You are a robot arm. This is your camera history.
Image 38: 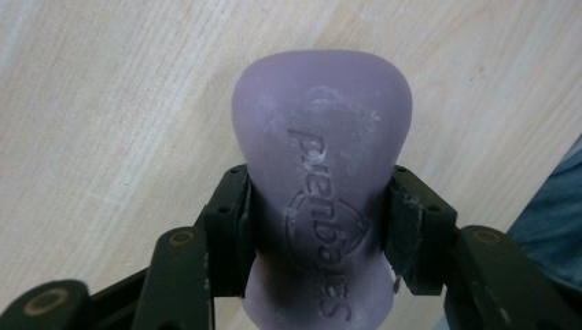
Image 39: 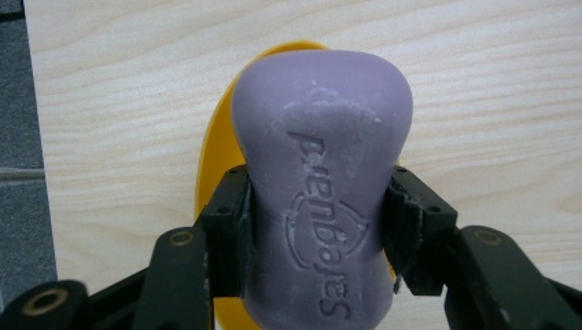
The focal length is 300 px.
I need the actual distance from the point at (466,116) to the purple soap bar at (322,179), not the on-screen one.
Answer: 5.4 inches
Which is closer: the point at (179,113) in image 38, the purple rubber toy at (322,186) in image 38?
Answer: The purple rubber toy at (322,186) in image 38
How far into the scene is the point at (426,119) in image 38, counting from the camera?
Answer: 4.4 inches
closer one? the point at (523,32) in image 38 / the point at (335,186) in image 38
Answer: The point at (335,186) in image 38
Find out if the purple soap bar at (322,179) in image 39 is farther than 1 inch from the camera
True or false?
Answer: True
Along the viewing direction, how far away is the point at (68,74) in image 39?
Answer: 6.4 inches
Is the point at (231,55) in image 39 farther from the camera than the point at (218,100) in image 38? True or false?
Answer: True
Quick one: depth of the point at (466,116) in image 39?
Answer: 6.6 inches
